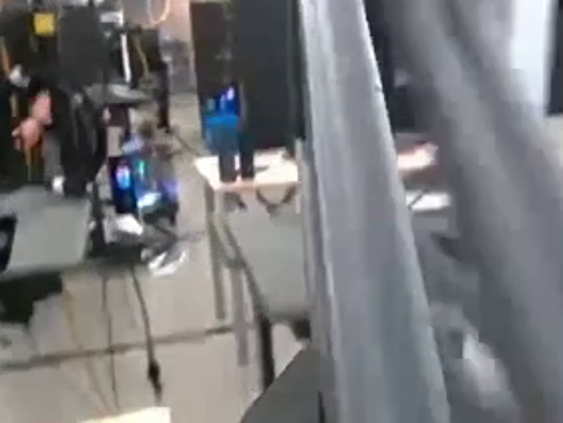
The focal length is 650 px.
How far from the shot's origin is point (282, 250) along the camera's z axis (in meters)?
1.111

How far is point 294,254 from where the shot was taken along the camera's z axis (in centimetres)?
108.6

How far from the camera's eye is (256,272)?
1.011 m

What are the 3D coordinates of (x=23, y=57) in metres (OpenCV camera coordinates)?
(-0.548, -0.323, 1.425)

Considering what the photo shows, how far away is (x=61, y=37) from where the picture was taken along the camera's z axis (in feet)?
4.669

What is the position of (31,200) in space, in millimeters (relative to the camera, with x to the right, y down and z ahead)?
(-540, -21, 1424)

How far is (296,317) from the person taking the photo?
2.867 ft

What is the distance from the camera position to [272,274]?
0.997m

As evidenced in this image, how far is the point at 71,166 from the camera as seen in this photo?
1.440m

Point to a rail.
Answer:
(350, 210)

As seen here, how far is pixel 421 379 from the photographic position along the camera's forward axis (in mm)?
70
